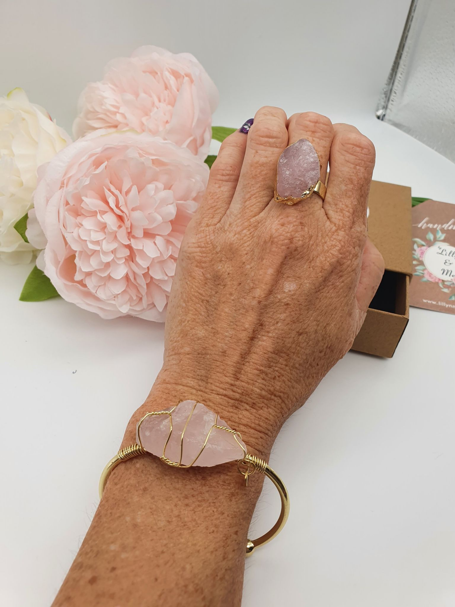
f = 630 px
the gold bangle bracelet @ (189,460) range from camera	24cm
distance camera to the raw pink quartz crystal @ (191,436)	24cm
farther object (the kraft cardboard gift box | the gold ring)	The kraft cardboard gift box
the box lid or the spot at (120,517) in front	The spot at (120,517)
